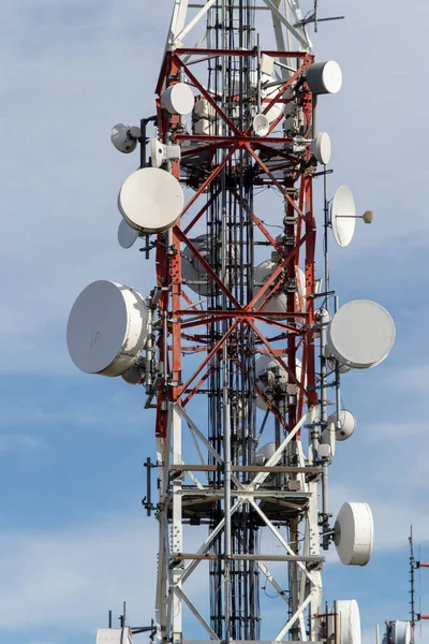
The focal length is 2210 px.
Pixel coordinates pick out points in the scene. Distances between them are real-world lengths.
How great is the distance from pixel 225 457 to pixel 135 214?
287 inches

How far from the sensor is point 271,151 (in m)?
64.2

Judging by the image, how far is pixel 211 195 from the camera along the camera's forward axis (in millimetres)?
64688

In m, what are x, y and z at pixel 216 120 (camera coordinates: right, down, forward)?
(0.05, -5.93, 65.06)

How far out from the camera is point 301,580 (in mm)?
61562

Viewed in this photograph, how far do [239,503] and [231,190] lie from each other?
393 inches

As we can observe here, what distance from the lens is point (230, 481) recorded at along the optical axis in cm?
5912

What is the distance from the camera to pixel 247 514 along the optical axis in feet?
202

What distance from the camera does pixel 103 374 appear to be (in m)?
62.0

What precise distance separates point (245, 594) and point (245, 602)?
0.24 meters

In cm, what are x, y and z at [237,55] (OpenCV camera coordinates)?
(67, -772, 6394)

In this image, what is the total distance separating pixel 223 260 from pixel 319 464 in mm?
6581

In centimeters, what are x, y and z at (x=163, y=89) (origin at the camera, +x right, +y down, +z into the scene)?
(-148, -677, 6431)

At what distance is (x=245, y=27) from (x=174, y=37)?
2.88 metres

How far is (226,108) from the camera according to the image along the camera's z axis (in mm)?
64625

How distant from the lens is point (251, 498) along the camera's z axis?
59969 millimetres

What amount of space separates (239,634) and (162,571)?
2768mm

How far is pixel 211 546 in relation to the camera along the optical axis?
61.2m
